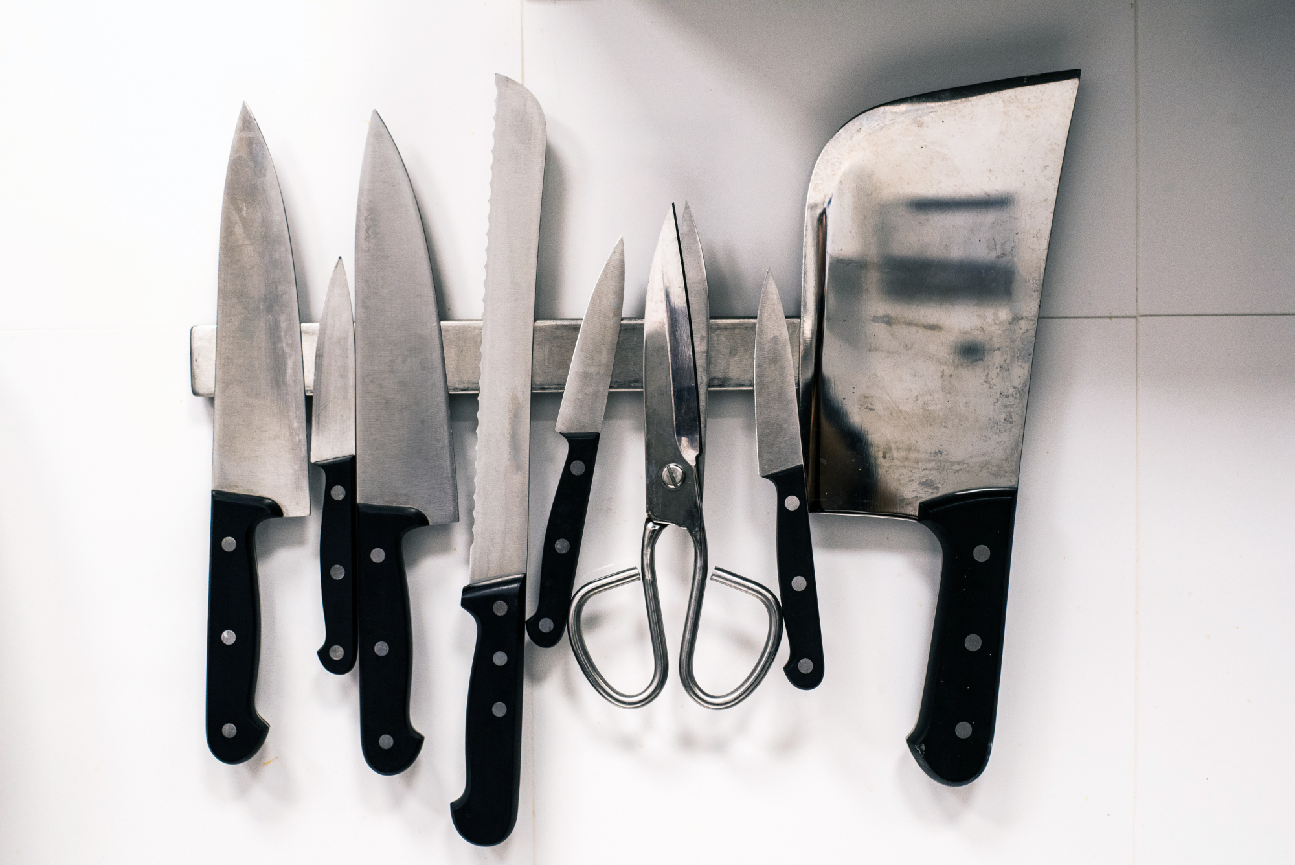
1. Taking depth into account, what's the distance between the meat cleaver at (934, 355) and the stainless steel knife rack at (541, 355)? Report lengths in cm.
19.8
2. How far back from the lens is the scissor handle loop at (651, 624)? Report lengths in cm.
38.3
3. Can you tell how far the meat cleaver is from the camera? Report lengths in cm.
39.1
4. What distance is there between point (904, 558) and the kitchen scissors at (672, 481)? Report lengths in cm.
13.8
5. What distance separates the scissor handle loop at (651, 624) from point (95, 452)? Report lengths in cm.
32.3
